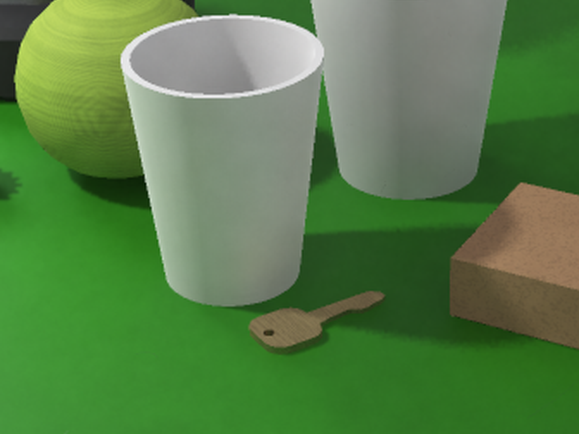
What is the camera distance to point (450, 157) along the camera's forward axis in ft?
2.301

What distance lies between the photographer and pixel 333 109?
70.7cm

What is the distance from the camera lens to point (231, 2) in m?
0.888

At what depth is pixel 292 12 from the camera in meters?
0.874

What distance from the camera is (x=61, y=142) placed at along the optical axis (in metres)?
0.699

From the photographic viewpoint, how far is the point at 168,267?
0.650 m

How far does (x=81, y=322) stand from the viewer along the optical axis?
2.089ft

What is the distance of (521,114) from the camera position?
771 millimetres

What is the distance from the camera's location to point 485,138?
0.752 meters
